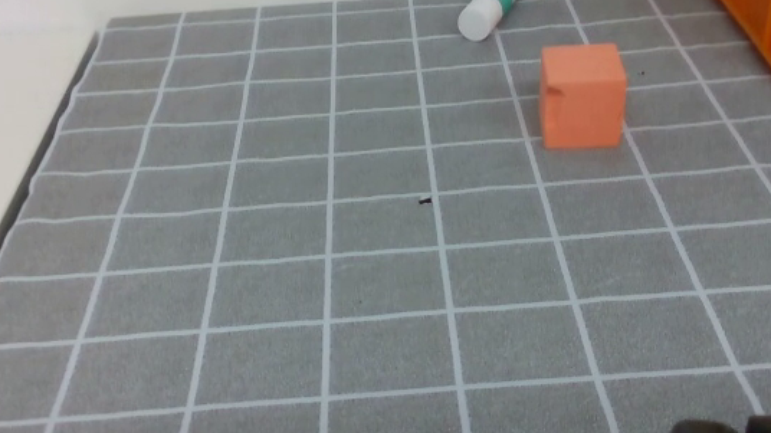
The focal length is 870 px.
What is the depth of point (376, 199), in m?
0.41
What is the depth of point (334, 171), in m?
0.43
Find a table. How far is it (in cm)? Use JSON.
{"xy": [367, 338], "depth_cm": 34.0}
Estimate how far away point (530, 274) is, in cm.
36.3
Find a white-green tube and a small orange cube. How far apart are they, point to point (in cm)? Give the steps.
White-green tube: at (492, 0), depth: about 53.4 cm
Small orange cube: at (581, 92), depth: about 41.3 cm
Gap in the image plane: about 8.5 cm
Depth gap = 53.4 - 41.3 = 12.1 cm
Total distance = sqrt(gap in the image plane^2 + depth gap^2) = sqrt(8.5^2 + 12.1^2) = 14.8 cm
